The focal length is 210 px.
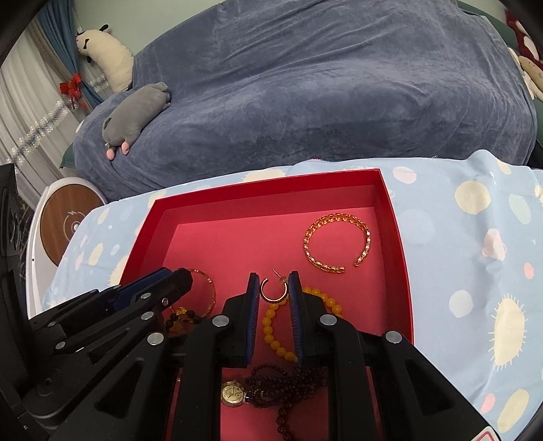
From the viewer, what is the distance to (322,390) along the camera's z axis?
11.3 centimetres

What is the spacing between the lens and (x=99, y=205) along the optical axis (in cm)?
90.1

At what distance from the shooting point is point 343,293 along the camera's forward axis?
0.156 meters

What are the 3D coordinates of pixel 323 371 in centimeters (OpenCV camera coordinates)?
(3.6, 10.5, 11.9)

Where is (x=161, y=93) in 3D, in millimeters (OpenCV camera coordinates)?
(-588, -682, 888)

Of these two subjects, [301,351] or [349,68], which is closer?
[301,351]

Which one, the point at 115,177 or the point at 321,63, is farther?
the point at 115,177

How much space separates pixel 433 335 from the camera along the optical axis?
10.9 centimetres

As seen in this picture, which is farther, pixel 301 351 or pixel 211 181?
pixel 211 181

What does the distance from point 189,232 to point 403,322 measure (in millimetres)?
236

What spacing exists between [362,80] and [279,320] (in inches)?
26.49

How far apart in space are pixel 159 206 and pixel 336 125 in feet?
1.777

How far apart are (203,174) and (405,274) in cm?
77.9

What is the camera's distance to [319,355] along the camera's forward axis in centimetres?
6.4

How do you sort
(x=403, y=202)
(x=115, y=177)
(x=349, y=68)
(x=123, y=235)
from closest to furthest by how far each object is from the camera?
(x=403, y=202)
(x=123, y=235)
(x=349, y=68)
(x=115, y=177)

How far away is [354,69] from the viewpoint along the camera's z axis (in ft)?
1.850

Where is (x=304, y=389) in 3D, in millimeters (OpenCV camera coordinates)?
(23, 117, 113)

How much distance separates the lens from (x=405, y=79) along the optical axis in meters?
0.480

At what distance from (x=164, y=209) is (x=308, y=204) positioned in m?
0.169

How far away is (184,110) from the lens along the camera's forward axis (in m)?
0.780

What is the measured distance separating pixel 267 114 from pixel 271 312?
23.22 inches

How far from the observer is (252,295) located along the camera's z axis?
3.85 inches

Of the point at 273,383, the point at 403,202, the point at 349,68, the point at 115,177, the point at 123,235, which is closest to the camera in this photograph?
the point at 273,383
